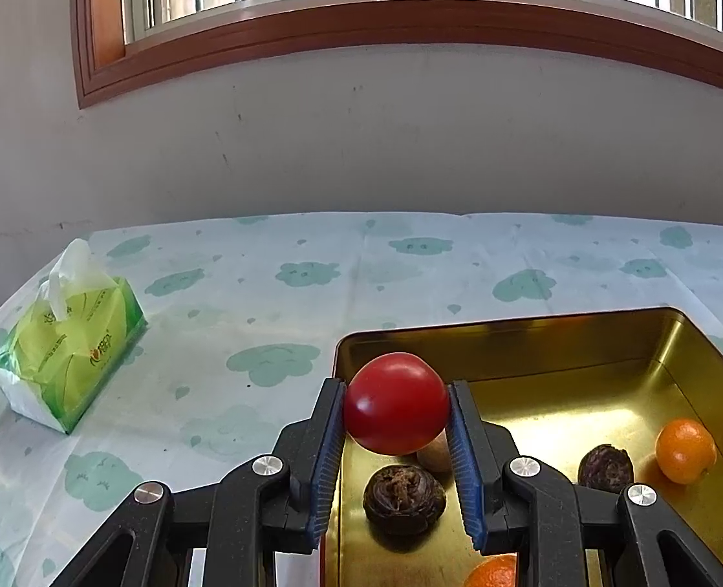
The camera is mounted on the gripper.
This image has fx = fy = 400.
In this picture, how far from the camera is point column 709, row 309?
27.7 cm.
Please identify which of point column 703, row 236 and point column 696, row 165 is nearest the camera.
Point column 703, row 236.
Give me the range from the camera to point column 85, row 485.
19.0 cm.
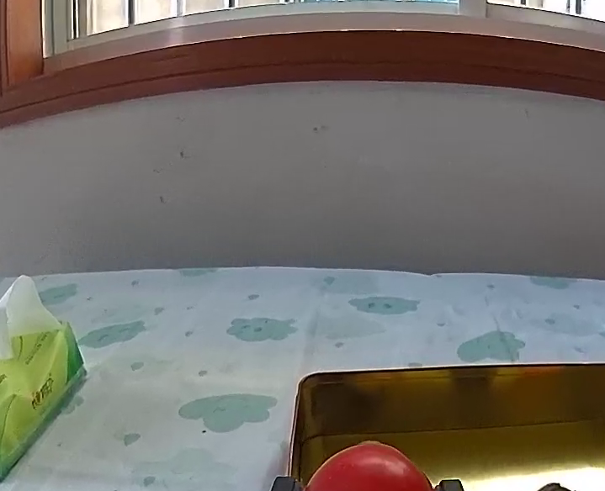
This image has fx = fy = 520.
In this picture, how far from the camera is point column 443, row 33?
60.2 cm.
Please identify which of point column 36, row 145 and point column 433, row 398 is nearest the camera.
Point column 433, row 398.
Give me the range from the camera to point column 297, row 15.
72.5 cm.
